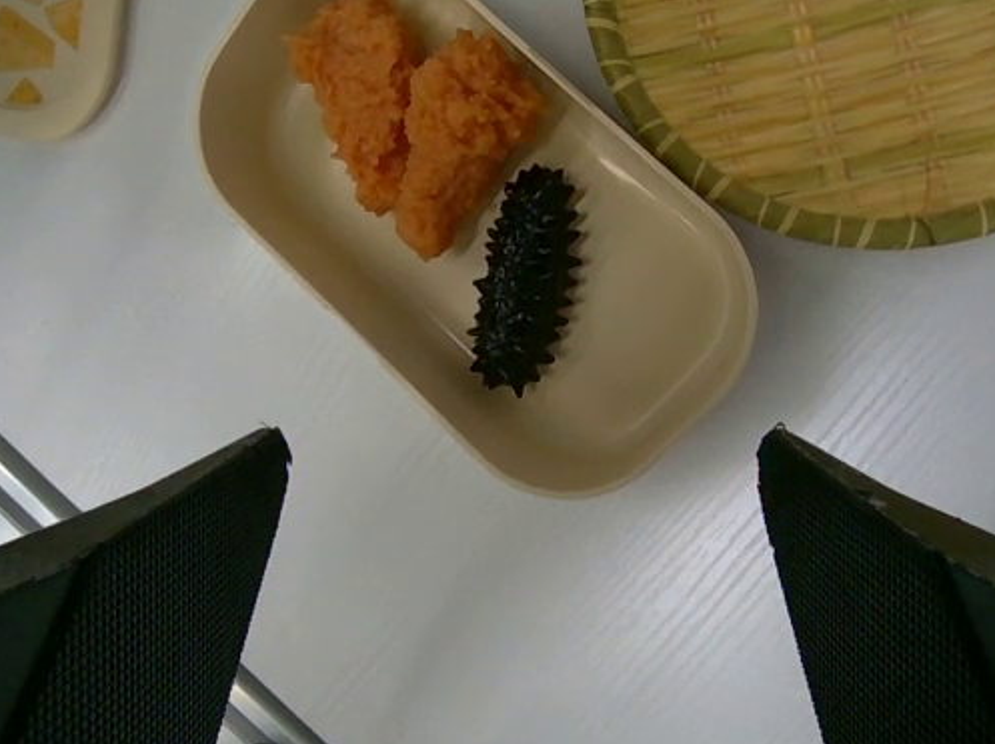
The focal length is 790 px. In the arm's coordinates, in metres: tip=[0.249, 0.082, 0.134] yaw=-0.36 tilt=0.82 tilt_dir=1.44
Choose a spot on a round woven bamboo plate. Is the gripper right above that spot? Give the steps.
Round woven bamboo plate: at (877, 49)
Spot straight below the gripper: (605, 371)
Offset right in the picture ~ 0.082 m
Offset up in the picture ~ 0.100 m
Picture right, in the arm's axes = (cos(yaw), sin(yaw)) = (cos(-0.36), sin(-0.36)) = (0.936, -0.352)
Picture up, in the arm's axes = (-sin(yaw), cos(yaw)) = (0.352, 0.936)
Move = offset right * picture right + offset up * picture up = 0.082 * (0.936, -0.352) + 0.100 * (0.352, 0.936) = (0.112, 0.065) m
Goal = tip + move = (0.249, 0.082) + (0.112, 0.065) = (0.361, 0.147) m
Length of the move = sqrt(0.112**2 + 0.065**2) = 0.129 m
Lined up (within 0.02 m)? 0.129 >= 0.02, so no
